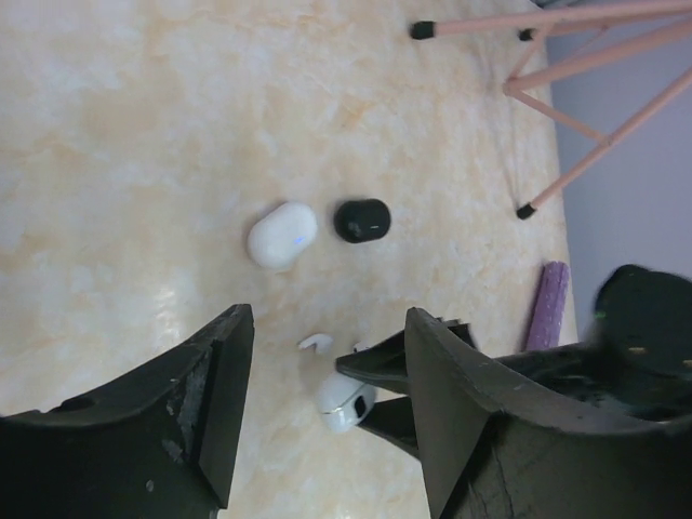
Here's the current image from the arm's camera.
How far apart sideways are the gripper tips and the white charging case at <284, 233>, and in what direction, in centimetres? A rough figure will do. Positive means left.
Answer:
3
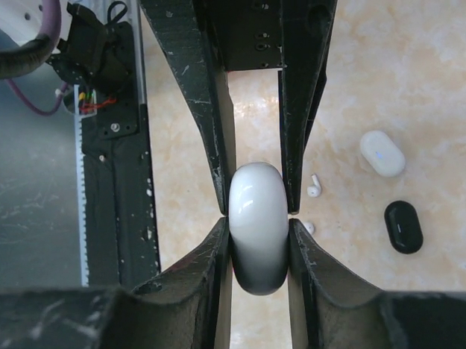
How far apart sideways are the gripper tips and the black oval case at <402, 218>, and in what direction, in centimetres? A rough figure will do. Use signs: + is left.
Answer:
-17
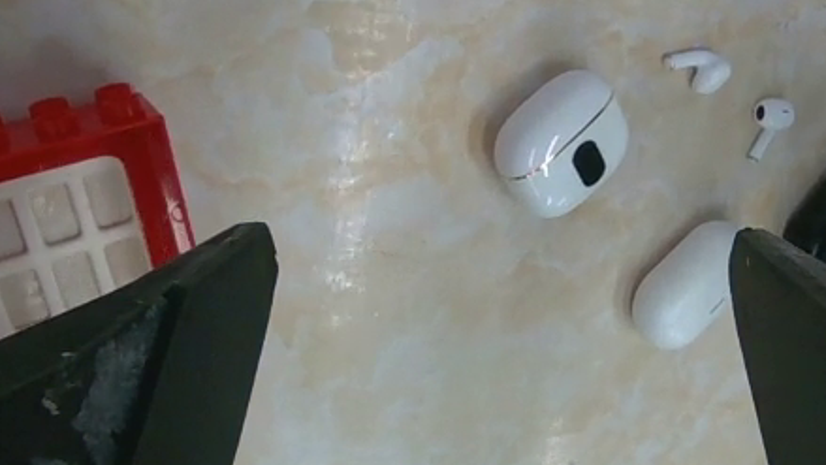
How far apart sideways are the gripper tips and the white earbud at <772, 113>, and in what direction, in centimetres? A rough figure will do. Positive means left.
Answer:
-13
